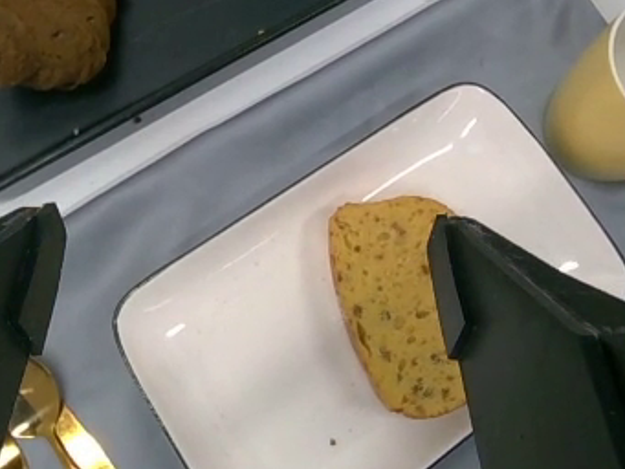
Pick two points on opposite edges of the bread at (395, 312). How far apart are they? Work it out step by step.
Physical span: about 10.8 cm
Opposite edges: (386, 199), (404, 414)
Span in the image = sqrt((404 - 386)^2 + (414 - 199)^2) = 216 px
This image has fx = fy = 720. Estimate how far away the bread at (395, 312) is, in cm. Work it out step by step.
Distance = focal length * physical span / span in the image = 720 * 10.8 / 216 = 36.0 cm
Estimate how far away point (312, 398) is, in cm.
36.8
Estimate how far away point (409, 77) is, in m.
0.43
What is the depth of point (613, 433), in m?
0.07
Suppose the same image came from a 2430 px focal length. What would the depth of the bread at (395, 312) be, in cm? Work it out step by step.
Distance = focal length * physical span / span in the image = 2430 * 10.8 / 216 = 121.5 cm
